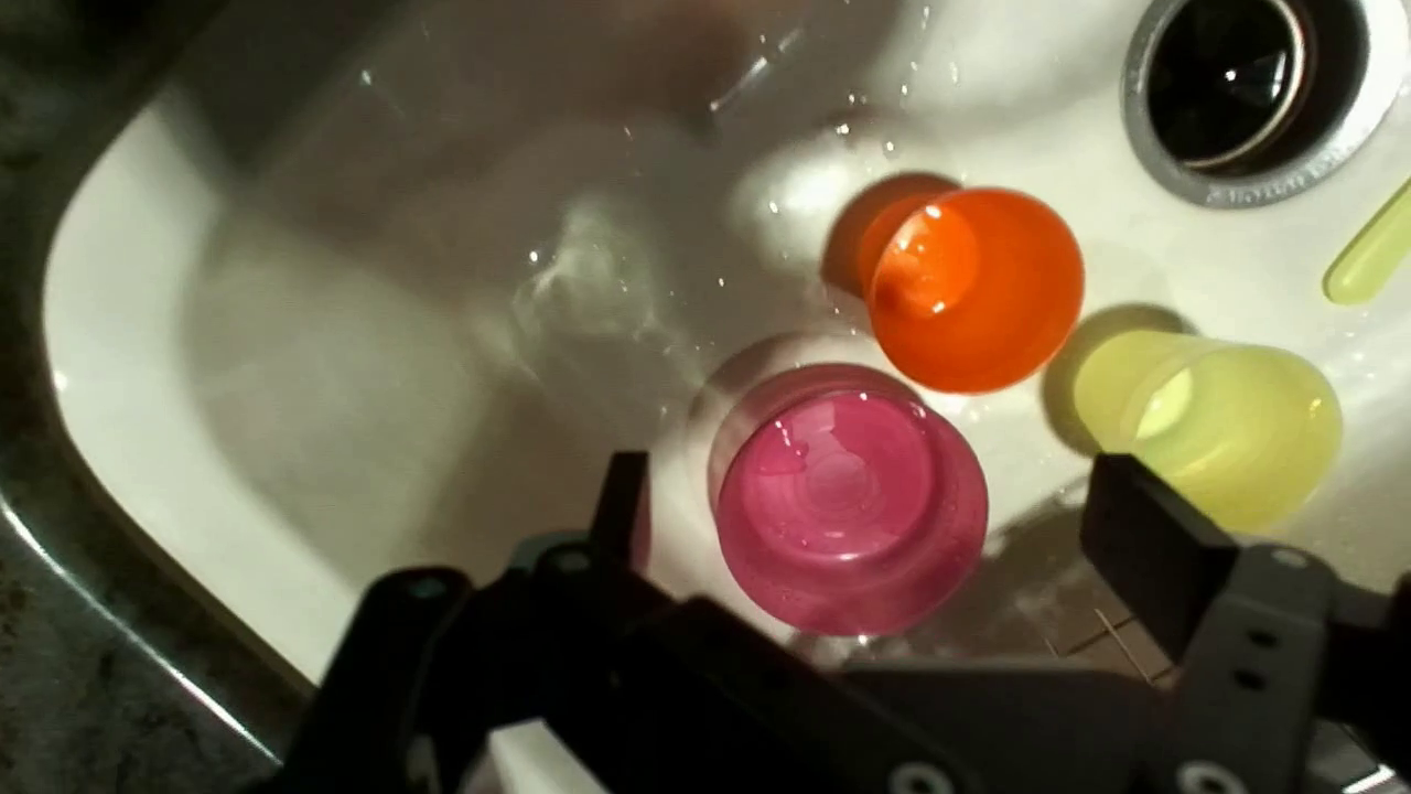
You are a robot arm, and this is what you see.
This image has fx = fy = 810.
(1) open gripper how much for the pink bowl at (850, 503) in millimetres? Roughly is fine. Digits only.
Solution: 116
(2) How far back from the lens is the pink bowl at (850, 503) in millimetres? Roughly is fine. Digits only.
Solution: 397
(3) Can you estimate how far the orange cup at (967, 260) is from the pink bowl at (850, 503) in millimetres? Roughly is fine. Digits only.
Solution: 130
